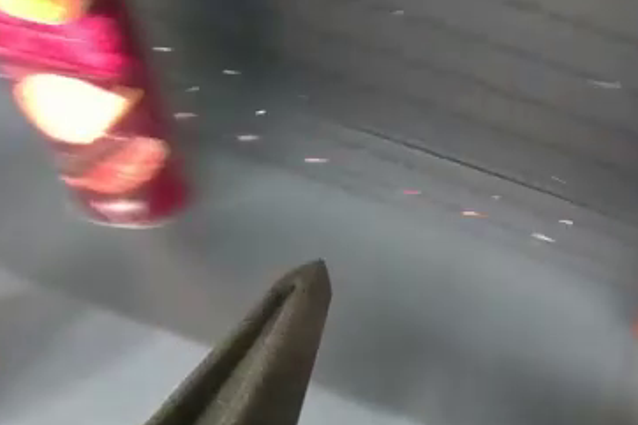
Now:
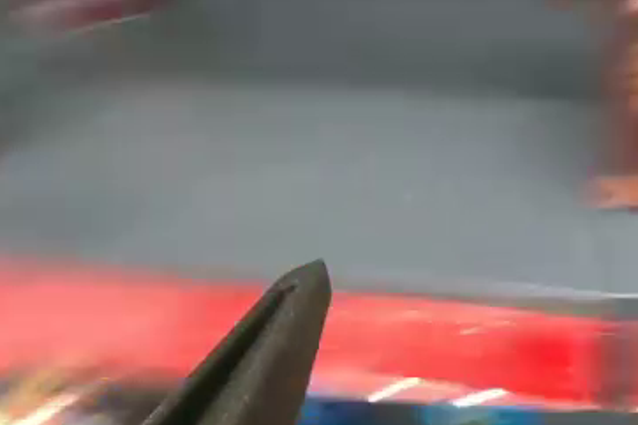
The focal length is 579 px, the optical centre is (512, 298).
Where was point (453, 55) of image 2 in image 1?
[478, 381]
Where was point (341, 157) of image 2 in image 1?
out of view
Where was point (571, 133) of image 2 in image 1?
out of view
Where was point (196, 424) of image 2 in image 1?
on the gripper
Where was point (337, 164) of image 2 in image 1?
out of view
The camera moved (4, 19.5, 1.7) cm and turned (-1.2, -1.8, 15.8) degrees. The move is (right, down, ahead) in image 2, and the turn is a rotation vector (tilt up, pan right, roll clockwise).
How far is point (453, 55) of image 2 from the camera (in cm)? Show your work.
In image 1: (478, 381)
Lens distortion: small
Corrected for the turn = (478, 381) rotated by (1.2, 1.8, -15.8) degrees = (518, 372)
Disparity in y = 372 - 55 = 317 px
Pixels from centre = 372 - 298 = 74 px
Depth = (focal length * move down - pixels from centre * move ahead) / disparity = (579 * 19.5 - 74 * 1.7) / 317 = (11290.5 - 125.8) / 317 = 11164.7 / 317 = 35.2 cm
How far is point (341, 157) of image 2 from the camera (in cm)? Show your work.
In image 1: out of view, so can't triangulate
Depth ≈ 28.6 cm
